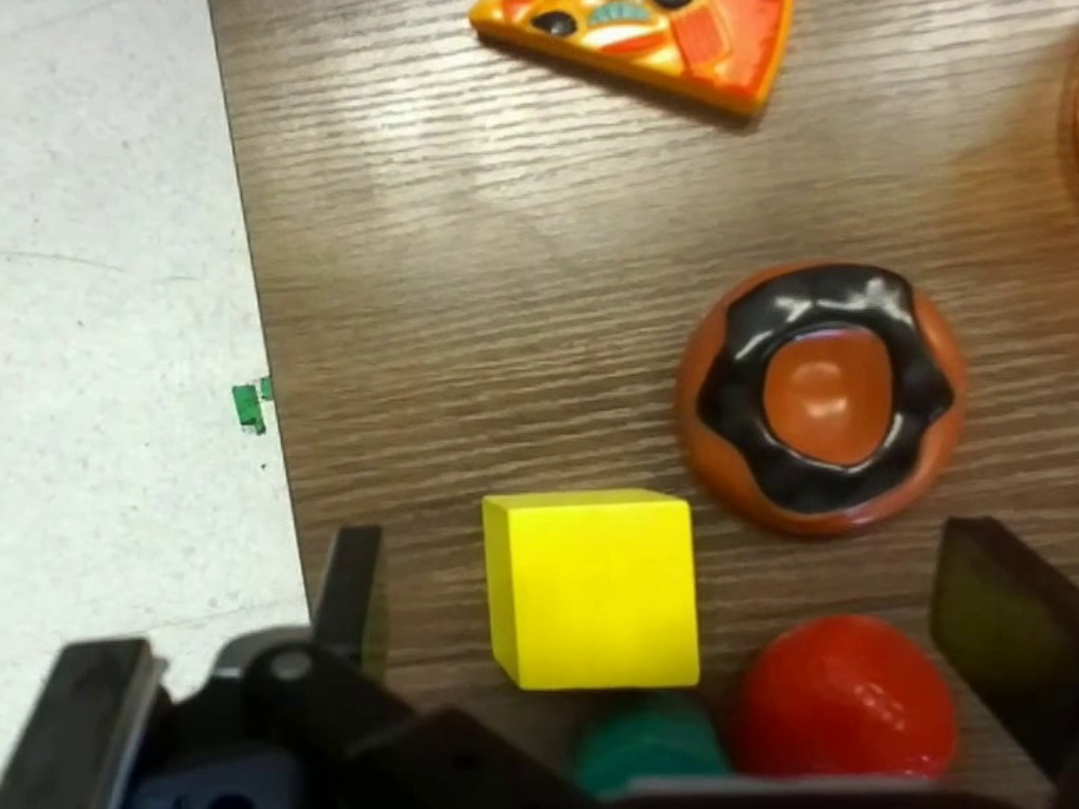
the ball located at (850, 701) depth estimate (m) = 0.205
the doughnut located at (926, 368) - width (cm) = 5.8
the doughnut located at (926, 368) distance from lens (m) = 0.208
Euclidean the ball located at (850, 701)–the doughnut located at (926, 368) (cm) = 7.0
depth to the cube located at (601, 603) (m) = 0.218
